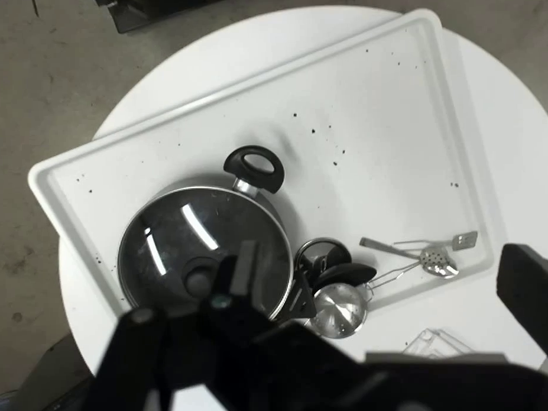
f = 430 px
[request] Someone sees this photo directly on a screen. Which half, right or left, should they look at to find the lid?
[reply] left
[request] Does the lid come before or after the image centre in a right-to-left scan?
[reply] after
